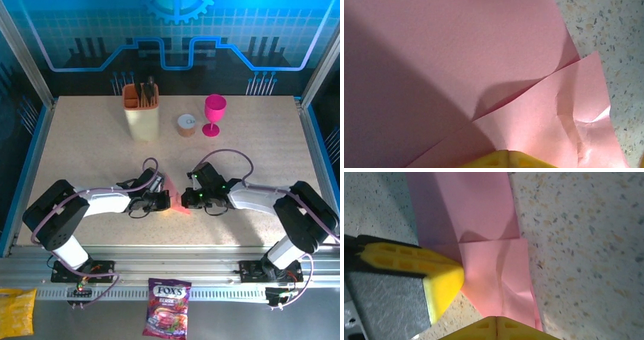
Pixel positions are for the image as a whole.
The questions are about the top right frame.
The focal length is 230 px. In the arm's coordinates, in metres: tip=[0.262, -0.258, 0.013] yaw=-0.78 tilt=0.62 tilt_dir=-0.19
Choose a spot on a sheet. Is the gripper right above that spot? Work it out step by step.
Sheet: at (433, 25)
Going straight down, the gripper lands at: (505, 161)
Gap right in the picture: about -0.027 m
Gap up in the picture: about 0.052 m
Picture right, in the arm's axes = (cos(yaw), sin(yaw)) = (cos(-0.78), sin(-0.78)) = (0.711, -0.703)
Picture up, in the arm's axes = (-sin(yaw), cos(yaw)) = (0.703, 0.711)
Move = gap right * picture right + gap up * picture up = -0.027 * (0.711, -0.703) + 0.052 * (0.703, 0.711) = (0.017, 0.056) m
New position = tip + move = (0.262, -0.258) + (0.017, 0.056) = (0.279, -0.202) m
Distance to move = sqrt(0.017^2 + 0.056^2) = 0.059 m
Lined up (within 0.02 m)? 0.059 >= 0.02, so no
